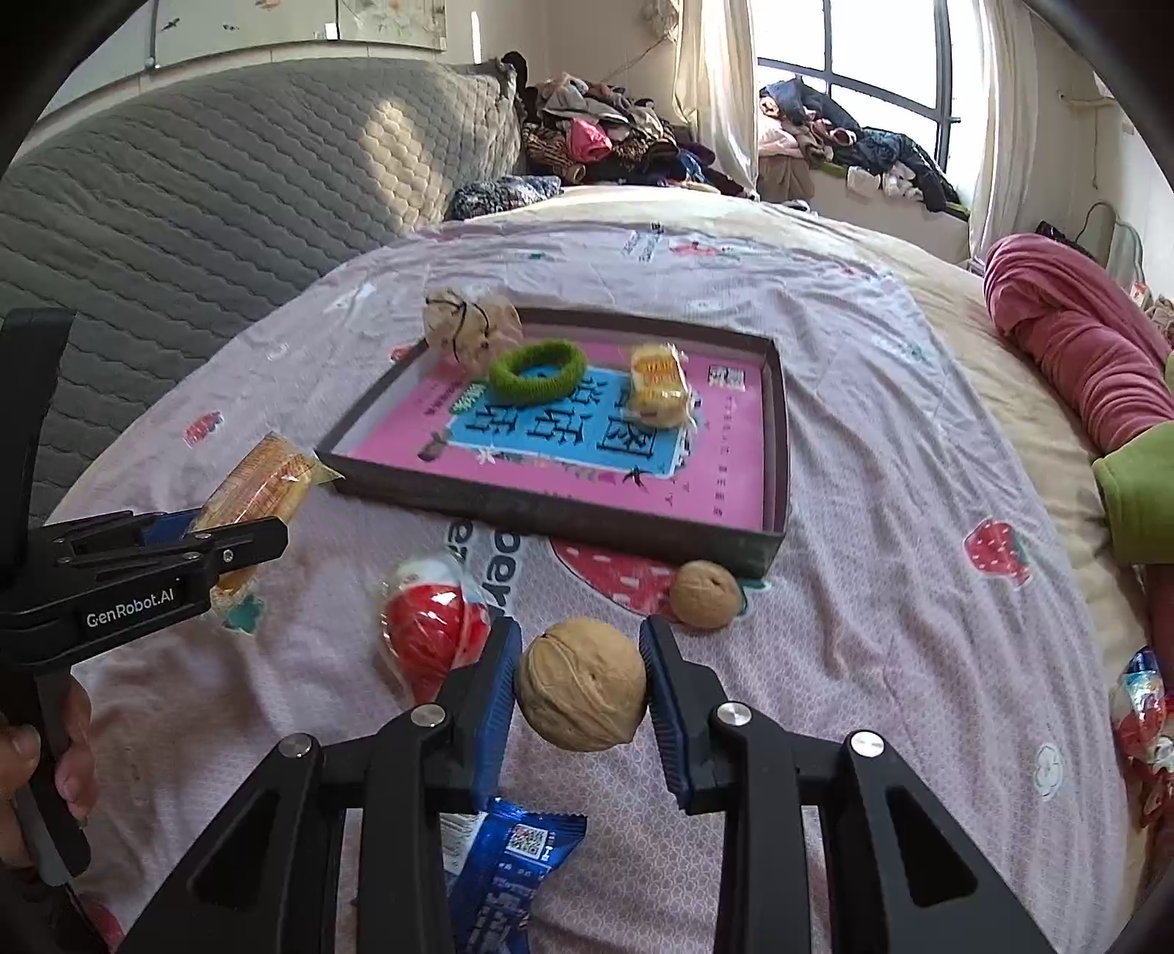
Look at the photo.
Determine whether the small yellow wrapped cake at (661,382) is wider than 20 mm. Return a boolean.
true
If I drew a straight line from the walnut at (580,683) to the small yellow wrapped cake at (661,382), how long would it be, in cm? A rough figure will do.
25 cm
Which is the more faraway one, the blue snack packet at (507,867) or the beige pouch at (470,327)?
the beige pouch
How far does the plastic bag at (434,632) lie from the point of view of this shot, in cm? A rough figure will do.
16 cm
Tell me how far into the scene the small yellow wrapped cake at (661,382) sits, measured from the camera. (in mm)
304 mm
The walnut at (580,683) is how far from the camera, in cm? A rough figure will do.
10 cm
